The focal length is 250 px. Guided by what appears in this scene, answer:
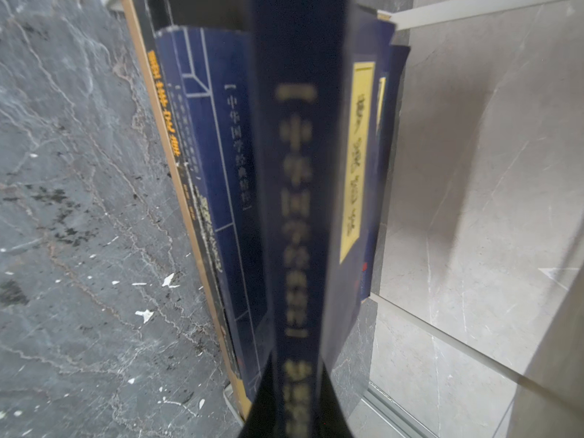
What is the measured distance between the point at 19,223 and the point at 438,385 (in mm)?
627

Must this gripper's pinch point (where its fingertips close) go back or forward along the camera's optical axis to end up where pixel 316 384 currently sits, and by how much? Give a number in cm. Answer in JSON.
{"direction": "back", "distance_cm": 3.6}

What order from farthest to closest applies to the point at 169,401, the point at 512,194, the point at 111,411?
the point at 512,194 > the point at 169,401 > the point at 111,411

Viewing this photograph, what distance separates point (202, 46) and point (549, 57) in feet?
1.138

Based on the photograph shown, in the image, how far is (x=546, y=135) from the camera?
26.2 centimetres

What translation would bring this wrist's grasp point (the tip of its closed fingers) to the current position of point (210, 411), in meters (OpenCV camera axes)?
(-0.078, 0.119, 0.139)

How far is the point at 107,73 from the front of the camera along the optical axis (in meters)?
0.121

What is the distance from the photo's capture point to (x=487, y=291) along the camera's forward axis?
35.6 cm

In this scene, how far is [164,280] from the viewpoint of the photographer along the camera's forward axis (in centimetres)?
16.8

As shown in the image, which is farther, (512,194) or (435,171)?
(435,171)

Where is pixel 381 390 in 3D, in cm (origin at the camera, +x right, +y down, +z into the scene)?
(22.1, 39.3, 59.7)

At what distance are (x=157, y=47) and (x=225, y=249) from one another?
75mm

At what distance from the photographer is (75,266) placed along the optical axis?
133 mm

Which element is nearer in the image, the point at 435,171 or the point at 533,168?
the point at 533,168

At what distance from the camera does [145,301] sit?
16.3cm

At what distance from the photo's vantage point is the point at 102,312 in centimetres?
14.7

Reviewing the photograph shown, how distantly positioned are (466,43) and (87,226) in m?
0.397

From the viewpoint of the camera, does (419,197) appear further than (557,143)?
Yes

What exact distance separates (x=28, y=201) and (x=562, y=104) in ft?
1.418

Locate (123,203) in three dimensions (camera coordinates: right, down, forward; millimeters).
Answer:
(-94, -8, 140)

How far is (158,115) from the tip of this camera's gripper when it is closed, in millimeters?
113

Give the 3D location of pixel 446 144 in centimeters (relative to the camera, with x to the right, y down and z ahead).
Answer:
(21.1, -9.5, 33.0)

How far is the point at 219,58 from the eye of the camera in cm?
8.8

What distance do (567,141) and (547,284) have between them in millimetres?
165

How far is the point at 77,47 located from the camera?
0.112 meters

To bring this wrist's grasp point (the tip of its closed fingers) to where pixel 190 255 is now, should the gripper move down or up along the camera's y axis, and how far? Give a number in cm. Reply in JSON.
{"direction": "up", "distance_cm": 2.7}

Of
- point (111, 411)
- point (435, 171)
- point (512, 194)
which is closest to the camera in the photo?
point (111, 411)
